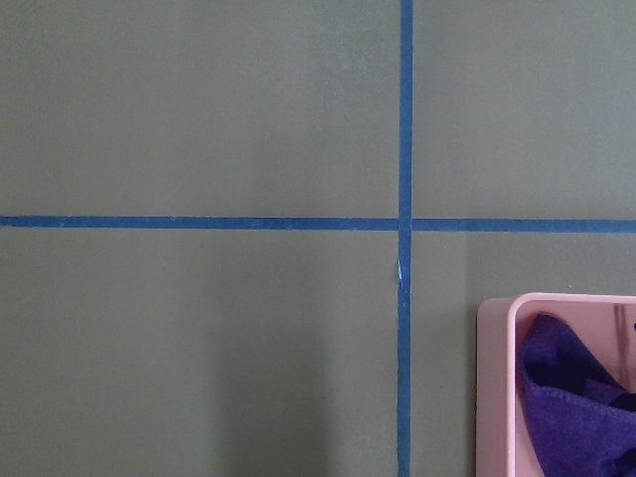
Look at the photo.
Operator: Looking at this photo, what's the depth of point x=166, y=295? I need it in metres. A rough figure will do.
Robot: 0.38 m
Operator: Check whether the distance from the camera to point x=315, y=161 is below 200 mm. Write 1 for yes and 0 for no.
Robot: 0
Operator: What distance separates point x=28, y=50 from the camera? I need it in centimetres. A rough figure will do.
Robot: 41 cm
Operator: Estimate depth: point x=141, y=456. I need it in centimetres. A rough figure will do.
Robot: 38 cm
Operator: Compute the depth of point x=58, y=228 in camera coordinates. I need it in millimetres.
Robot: 395 mm
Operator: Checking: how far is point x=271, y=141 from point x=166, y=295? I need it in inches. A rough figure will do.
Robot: 6 in
